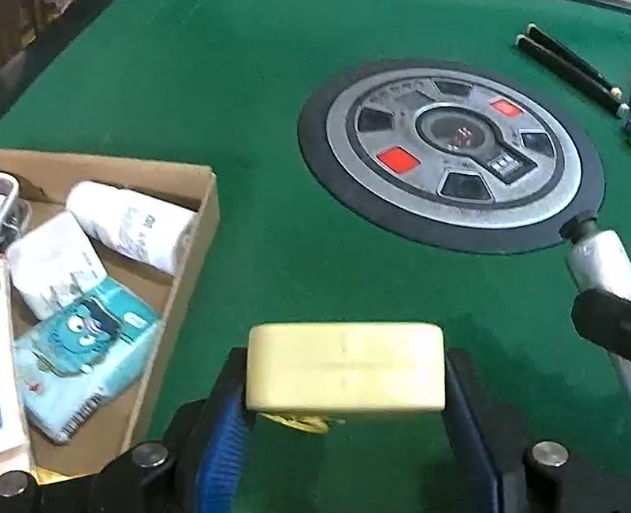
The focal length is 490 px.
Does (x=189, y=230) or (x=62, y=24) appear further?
(x=62, y=24)

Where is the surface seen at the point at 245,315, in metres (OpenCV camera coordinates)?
(-0.035, 0.030, 0.240)

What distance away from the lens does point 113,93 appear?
38.3cm

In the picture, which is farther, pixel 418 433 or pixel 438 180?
pixel 438 180

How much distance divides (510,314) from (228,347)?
0.145m

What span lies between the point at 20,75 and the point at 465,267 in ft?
1.543

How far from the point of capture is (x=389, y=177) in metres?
0.306

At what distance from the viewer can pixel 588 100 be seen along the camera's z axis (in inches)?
15.21

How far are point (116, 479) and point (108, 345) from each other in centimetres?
14.1

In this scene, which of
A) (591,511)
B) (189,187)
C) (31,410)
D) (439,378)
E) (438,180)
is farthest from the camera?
(438,180)

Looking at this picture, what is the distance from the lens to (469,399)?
9.6 cm

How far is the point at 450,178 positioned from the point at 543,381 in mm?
147

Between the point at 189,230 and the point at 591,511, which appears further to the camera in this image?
the point at 189,230

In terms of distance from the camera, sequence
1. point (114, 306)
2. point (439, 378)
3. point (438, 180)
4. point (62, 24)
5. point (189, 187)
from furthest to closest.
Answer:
point (62, 24)
point (438, 180)
point (189, 187)
point (114, 306)
point (439, 378)

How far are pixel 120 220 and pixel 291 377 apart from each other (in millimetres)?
171

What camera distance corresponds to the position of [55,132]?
34.6cm

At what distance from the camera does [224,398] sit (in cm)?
9.8

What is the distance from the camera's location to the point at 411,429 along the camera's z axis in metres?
0.201

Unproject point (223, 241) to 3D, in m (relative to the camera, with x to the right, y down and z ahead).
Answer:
(-0.052, -0.008, 0.272)

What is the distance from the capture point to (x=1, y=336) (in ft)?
0.573

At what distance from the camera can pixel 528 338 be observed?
229mm

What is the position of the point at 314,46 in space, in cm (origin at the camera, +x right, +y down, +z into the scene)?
(-0.3, -19.8, 42.9)

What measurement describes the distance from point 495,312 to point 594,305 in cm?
9.4
